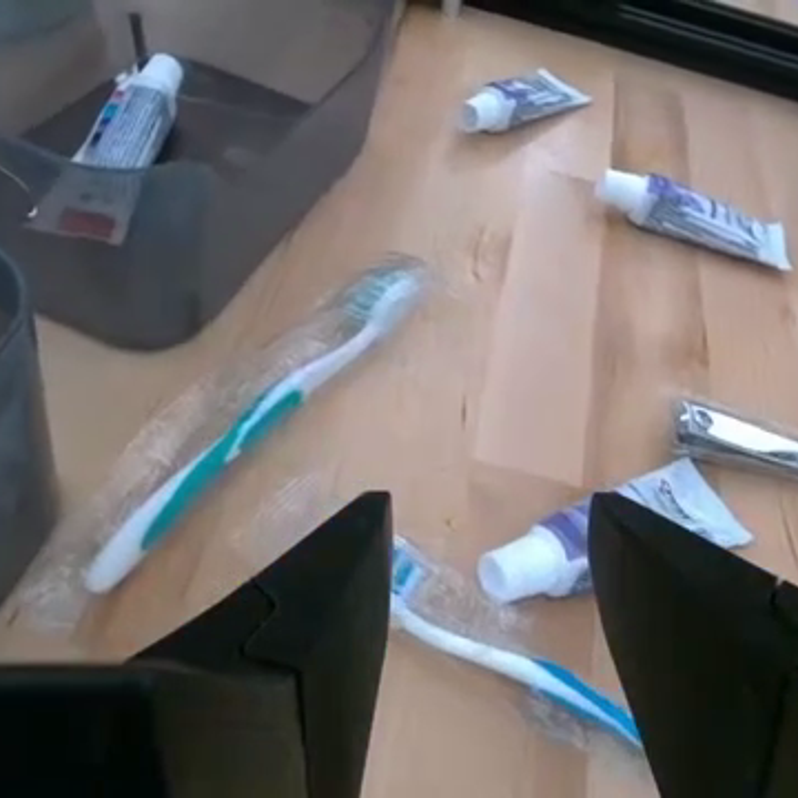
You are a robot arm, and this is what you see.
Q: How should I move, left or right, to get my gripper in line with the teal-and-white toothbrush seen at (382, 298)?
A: left
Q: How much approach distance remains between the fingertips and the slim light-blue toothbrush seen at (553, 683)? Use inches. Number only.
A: 2.4
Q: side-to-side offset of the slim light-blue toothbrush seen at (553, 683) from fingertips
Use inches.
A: right: 0.9
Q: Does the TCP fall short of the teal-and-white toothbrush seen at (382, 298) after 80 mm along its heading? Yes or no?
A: Yes.
